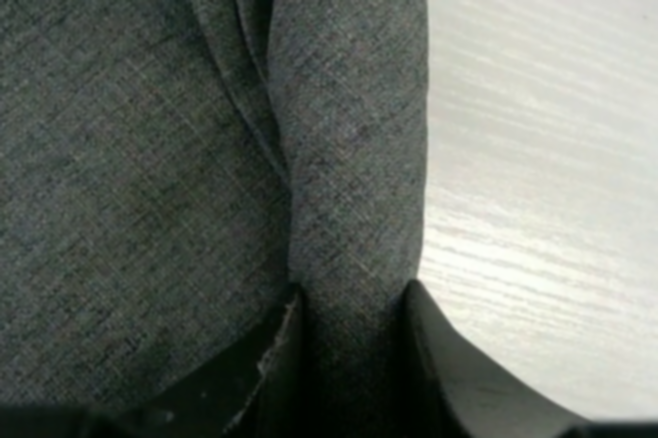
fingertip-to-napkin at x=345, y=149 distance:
4 cm
